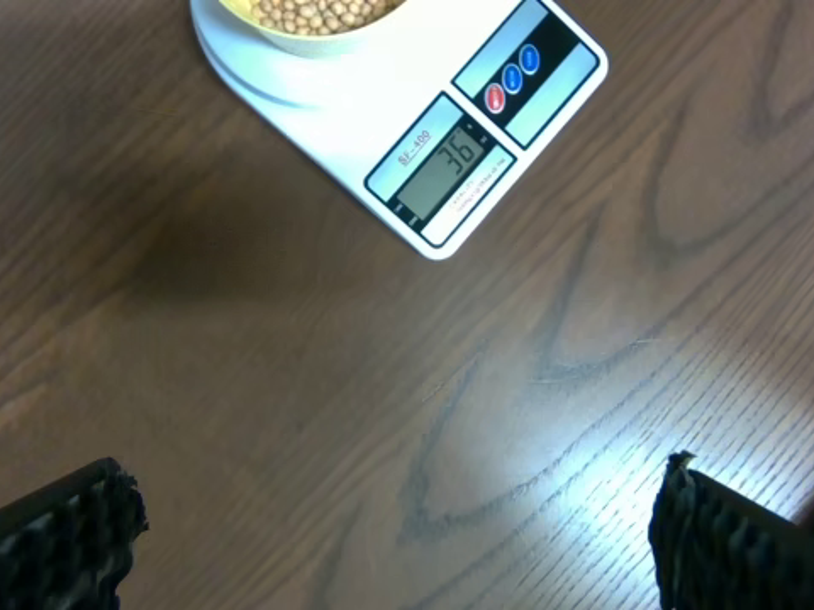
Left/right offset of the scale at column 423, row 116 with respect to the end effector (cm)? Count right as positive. +1.2
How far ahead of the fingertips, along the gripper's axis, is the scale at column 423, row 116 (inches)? 9.5
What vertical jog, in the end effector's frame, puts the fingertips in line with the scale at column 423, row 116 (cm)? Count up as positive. +3.3
